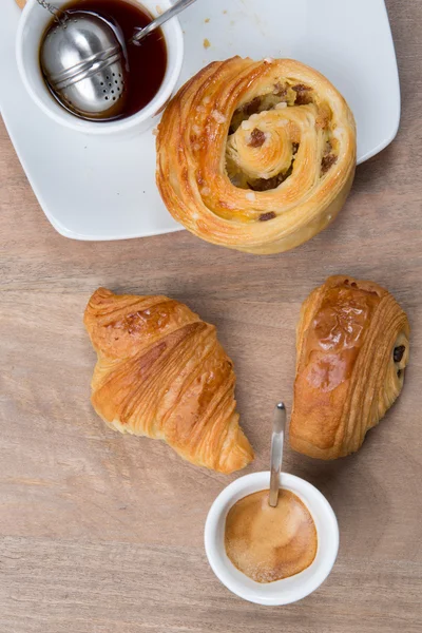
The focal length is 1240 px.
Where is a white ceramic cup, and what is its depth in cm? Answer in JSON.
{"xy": [286, 584], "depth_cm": 62.3}
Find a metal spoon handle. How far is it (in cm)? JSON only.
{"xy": [276, 452], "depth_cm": 60.1}
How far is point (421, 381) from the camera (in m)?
0.66
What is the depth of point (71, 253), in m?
0.68
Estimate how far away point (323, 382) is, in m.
0.62
